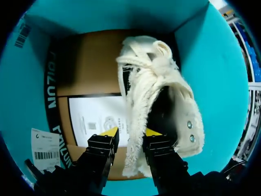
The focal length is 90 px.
1. how far away is the white printed sheet at pixel (98, 118) from the camera in this shot
No need to be exact.
About 154 millimeters.
2. Could you check if point (117, 45) is closer to the camera than 100 millimeters? Reply YES or NO.
NO.
3. How far away does point (62, 116) sit from the point where this was shot? No need to be exact.
144 millimeters, roughly.
4. Find which of point (113, 43) and point (153, 154) lies farther from the camera.
Point (113, 43) is more distant.
